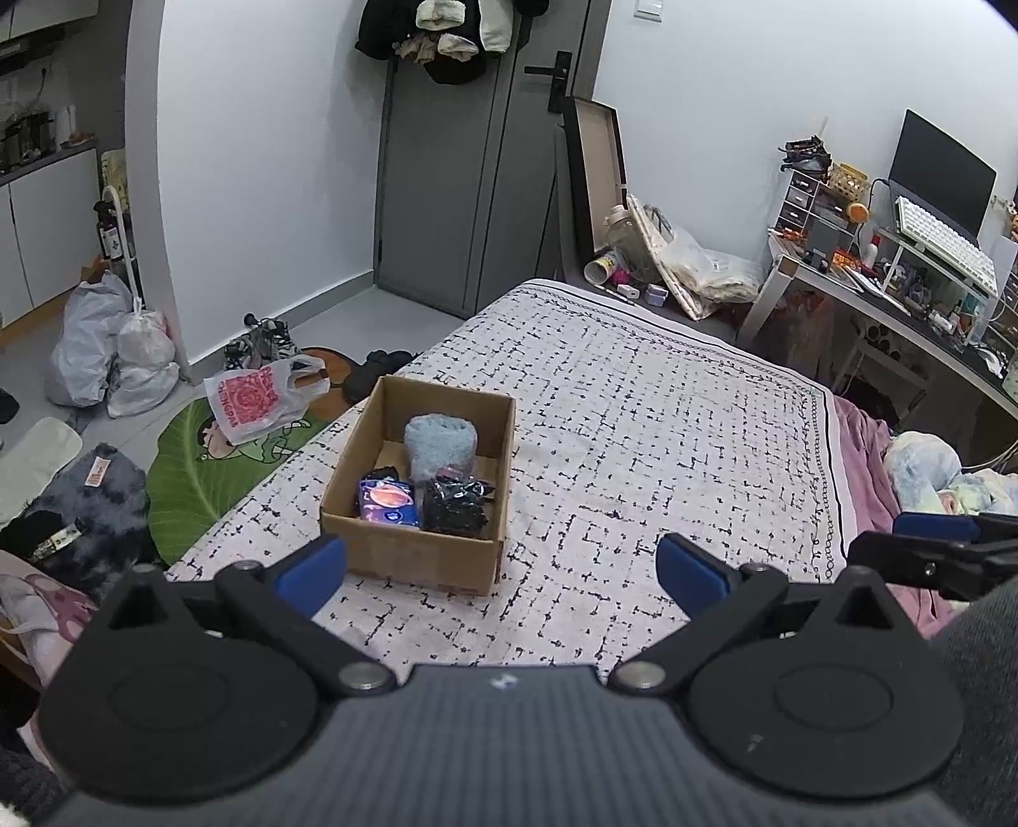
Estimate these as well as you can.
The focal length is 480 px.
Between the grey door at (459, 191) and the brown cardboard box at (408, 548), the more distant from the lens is the grey door.
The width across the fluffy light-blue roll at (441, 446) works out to 0.075 meters.
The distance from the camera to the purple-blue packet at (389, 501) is 0.441 meters.
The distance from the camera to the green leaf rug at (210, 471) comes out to 1.028 meters.
